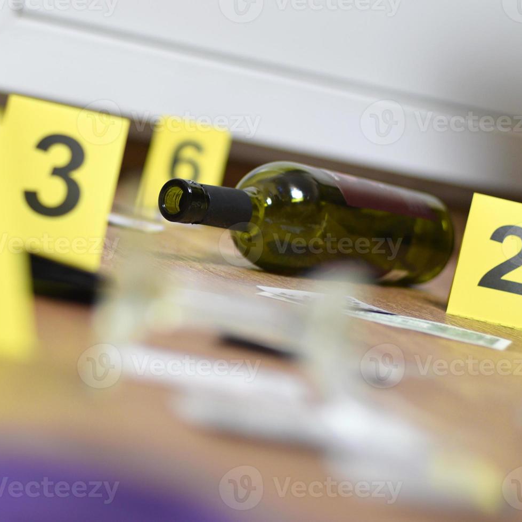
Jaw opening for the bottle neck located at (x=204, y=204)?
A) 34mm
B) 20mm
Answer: A
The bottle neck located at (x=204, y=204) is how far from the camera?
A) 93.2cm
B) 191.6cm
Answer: A
